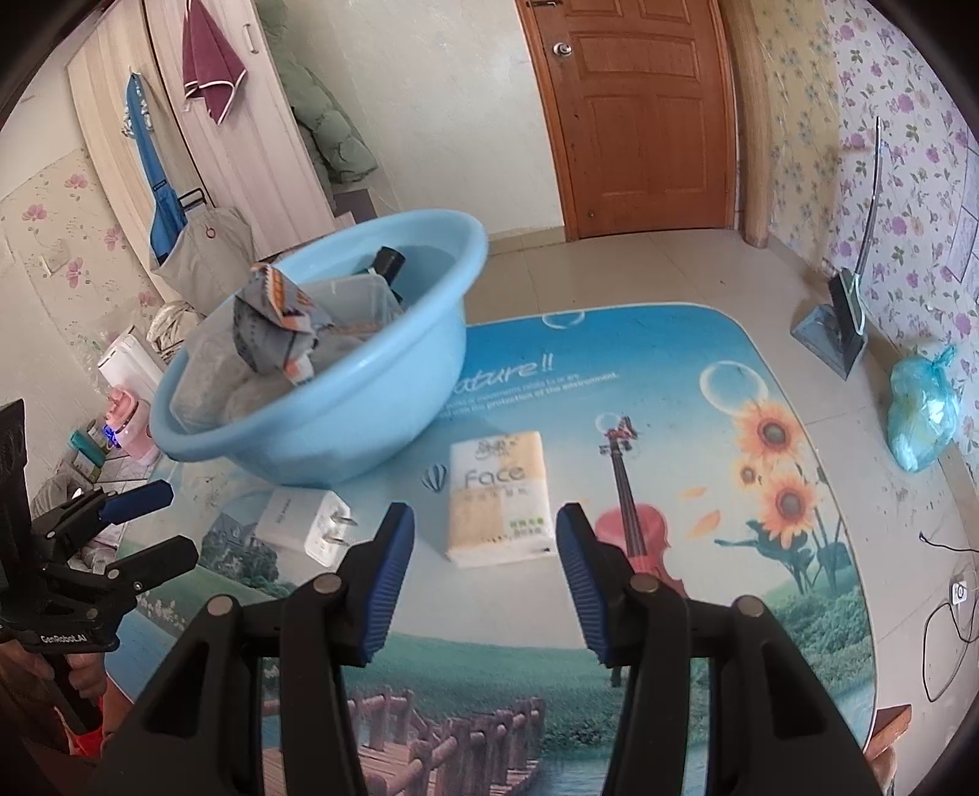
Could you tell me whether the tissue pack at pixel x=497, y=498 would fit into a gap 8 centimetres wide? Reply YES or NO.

YES

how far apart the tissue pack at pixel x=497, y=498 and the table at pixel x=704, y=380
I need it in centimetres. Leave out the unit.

14.9

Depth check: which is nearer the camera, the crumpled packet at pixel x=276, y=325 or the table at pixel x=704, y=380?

crumpled packet

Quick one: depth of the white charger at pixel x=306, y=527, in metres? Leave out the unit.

0.168

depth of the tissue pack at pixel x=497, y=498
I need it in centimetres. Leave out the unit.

16.1

